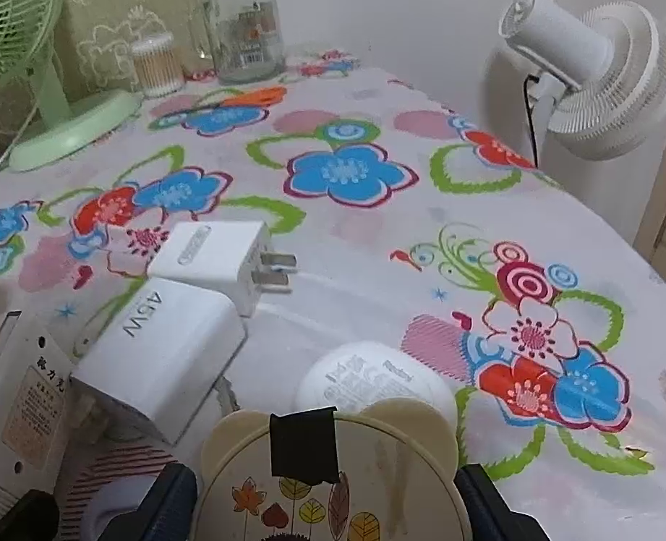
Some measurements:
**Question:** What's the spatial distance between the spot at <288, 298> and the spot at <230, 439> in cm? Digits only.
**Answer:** 9.2

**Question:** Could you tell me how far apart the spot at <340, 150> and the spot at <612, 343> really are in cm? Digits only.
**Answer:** 21.4

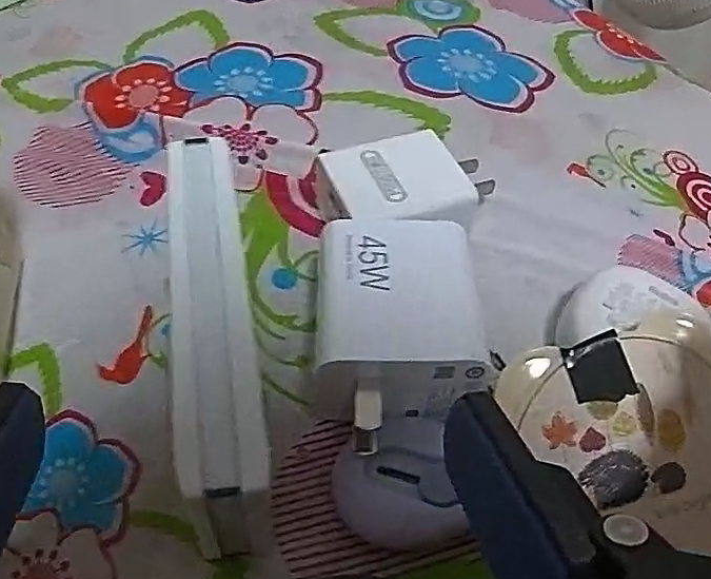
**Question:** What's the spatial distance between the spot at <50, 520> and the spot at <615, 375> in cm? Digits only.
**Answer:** 15.9

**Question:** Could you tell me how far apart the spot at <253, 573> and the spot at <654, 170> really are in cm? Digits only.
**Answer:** 22.7

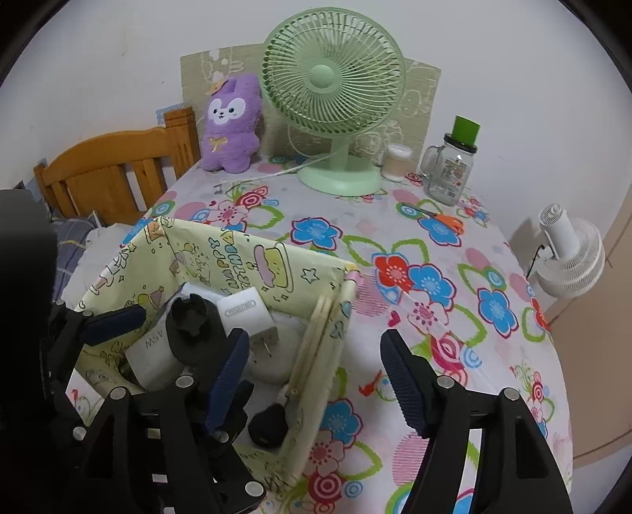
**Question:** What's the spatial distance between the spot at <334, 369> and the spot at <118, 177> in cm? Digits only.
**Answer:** 83.9

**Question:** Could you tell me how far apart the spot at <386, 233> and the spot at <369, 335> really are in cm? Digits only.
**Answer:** 17.8

